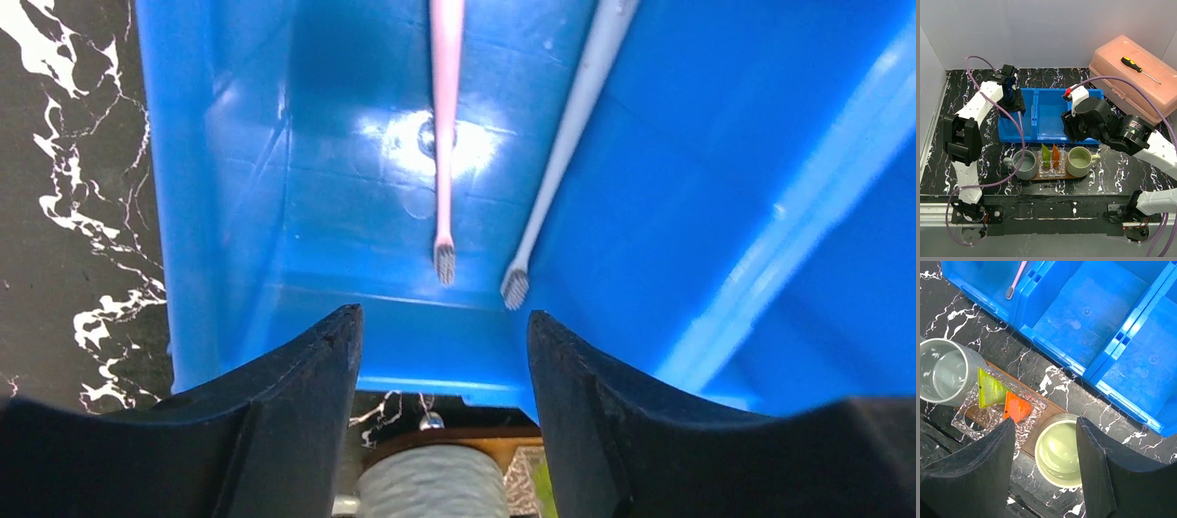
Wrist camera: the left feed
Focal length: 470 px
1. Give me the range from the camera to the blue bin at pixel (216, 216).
0.120 metres
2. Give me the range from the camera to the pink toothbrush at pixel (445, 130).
0.198 metres
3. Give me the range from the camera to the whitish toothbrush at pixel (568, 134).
0.206 metres
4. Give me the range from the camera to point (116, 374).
0.265 metres
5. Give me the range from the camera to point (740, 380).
0.277 metres
